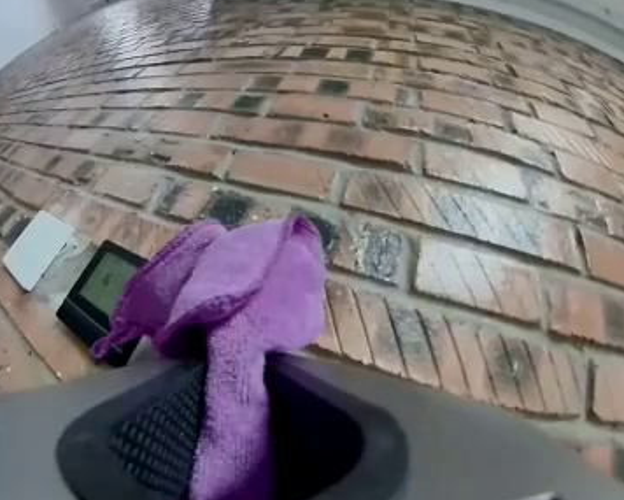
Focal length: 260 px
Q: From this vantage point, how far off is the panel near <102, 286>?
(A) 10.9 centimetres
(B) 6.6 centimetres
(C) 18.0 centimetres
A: (C)
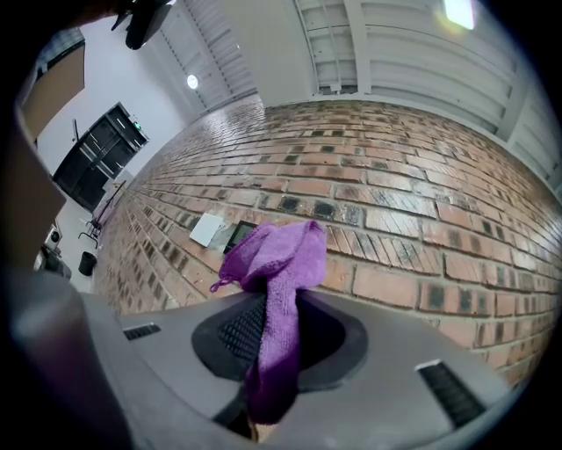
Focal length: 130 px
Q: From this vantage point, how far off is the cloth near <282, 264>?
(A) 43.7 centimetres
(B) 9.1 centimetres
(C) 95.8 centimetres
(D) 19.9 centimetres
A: (B)
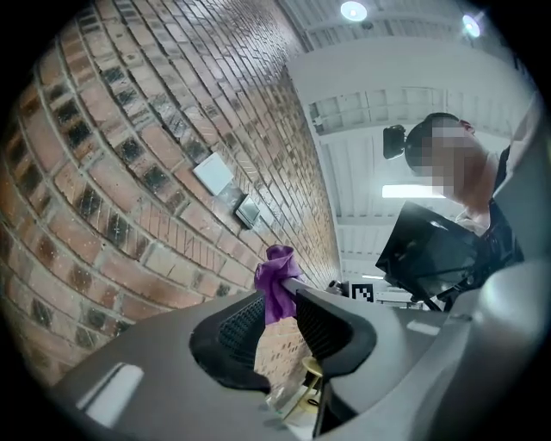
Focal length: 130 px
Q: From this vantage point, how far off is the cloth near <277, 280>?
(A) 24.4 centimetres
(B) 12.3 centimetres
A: (A)
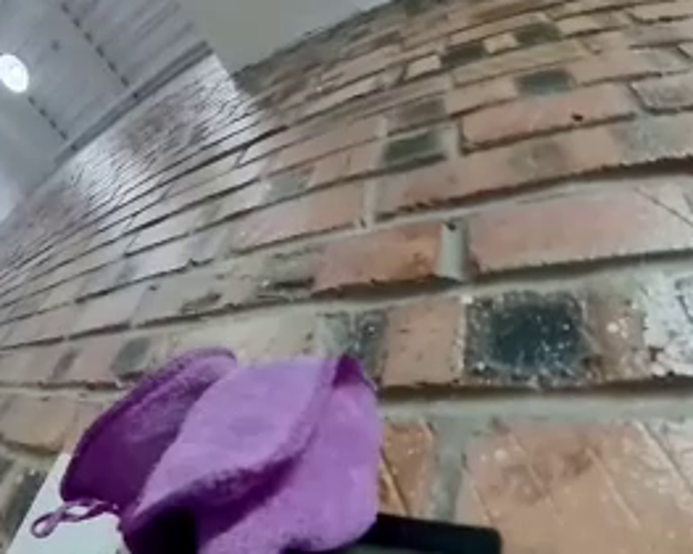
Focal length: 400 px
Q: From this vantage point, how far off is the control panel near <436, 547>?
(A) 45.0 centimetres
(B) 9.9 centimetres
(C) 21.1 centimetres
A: (B)
